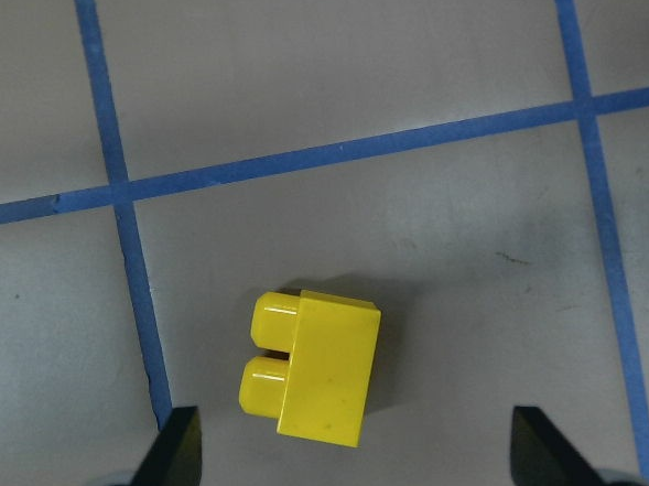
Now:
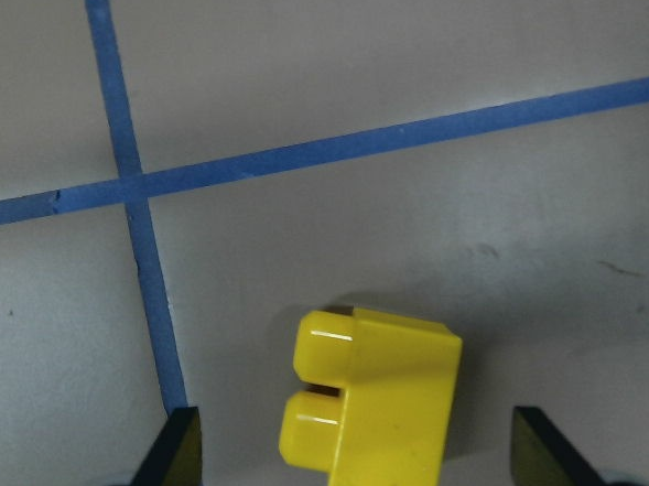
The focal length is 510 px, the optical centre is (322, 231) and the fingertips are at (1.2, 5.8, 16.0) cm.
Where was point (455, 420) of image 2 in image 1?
[376, 375]
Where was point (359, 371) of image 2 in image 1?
[302, 339]
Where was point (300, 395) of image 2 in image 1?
[255, 359]
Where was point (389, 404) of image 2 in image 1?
[325, 362]
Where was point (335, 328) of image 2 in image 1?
[284, 305]
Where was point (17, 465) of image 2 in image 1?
[21, 422]
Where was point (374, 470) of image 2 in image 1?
[313, 412]
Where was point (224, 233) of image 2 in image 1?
[196, 230]
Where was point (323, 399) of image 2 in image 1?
[273, 361]
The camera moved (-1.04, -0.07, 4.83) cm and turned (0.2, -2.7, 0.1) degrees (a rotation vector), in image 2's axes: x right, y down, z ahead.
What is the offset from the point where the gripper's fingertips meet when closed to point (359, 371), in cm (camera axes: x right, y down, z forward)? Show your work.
Match in image 1: (302, 339)
Lens distortion: small
Without the rotation = (302, 339) rotated by (-0.2, 2.7, -0.1) degrees = (326, 341)
Shift in x = 326 - 359 = -33 px
Pixels from centre = 326 - 322 = 4 px
Depth = (focal length * move right - pixels from centre * move ahead) / shift = (510 * (-1.04) - 4 * 4.83) / (-33) = (-530.4 - 19.32) / (-33) = -549.72 / (-33) = 16.7 cm
Right of the camera = (x - centre x) * depth / focal length = (359 - 322) * 16.7 / 510 = 1.2 cm
Down from the camera = (y - centre y) * depth / focal length = (371 - 231) * 16.7 / 510 = 4.6 cm
From the fingertips = (right, down, depth) - fingertips = (1.2, 4.6, 16.7) - (1.2, 5.8, 16.0) = (0.0, -1.2, 0.7) cm
Between the fingers? maybe
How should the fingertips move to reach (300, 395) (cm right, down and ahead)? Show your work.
Match in image 1: (255, 359)
Lens distortion: small
Without the rotation = (255, 359) rotated by (-0.2, 2.7, -0.1) degrees = (279, 360)
Shift in y = 360 - 395 = -35 px
Pixels from centre = 360 - 231 = 129 px
Depth = (focal length * move down - pixels from centre * move ahead) / shift = (510 * (-0.07) - 129 * 4.83) / (-35) = (-35.7 - 623.07) / (-35) = -658.77 / (-35) = 18.8 cm
Right of the camera = (x - centre x) * depth / focal length = (300 - 322) * 18.8 / 510 = -0.8 cm
Down from the camera = (y - centre y) * depth / focal length = (395 - 231) * 18.8 / 510 = 6.0 cm
From the fingertips = (right, down, depth) - fingertips = (-0.8, 6.0, 18.8) - (1.2, 5.8, 16.0) = (-2.0, 0.2, 2.8) cm
Between the fingers? no
